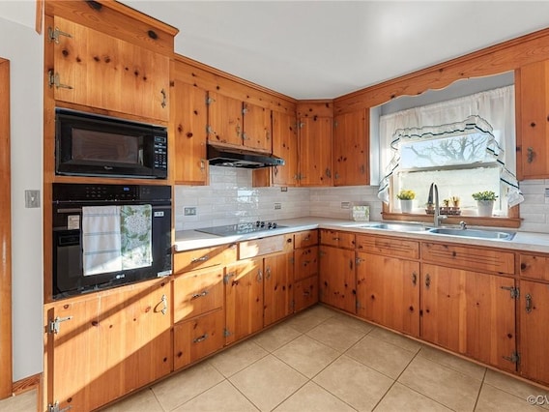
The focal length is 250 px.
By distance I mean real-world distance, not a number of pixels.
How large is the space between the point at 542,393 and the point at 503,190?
158 centimetres

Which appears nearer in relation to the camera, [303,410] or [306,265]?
[303,410]

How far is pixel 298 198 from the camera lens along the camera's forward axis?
12.2 feet

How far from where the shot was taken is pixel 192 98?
2.24 metres

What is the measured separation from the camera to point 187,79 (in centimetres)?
220

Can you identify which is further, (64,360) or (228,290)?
(228,290)

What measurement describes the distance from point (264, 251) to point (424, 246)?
1.40 m

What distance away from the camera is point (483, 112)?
2356 mm

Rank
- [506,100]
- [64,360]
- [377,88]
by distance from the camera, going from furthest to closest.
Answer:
[377,88] → [506,100] → [64,360]

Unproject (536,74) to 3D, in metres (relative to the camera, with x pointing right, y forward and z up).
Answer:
(1.96, 1.87, 0.98)

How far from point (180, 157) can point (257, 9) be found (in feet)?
3.97

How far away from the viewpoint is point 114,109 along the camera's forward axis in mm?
1594

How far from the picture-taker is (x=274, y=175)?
116 inches

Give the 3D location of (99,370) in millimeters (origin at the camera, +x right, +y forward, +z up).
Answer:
(-1040, 1528, -978)

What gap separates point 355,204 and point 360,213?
0.23 m

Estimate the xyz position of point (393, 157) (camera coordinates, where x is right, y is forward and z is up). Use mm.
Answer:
(1374, 2911, 561)

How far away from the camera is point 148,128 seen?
67.8 inches

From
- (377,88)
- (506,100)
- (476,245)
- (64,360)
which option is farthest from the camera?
(377,88)

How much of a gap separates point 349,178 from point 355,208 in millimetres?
389

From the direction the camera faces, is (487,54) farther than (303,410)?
Yes

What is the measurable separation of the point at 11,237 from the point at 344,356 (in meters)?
2.60

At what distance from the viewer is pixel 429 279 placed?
214 centimetres

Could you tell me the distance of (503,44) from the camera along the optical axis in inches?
78.0
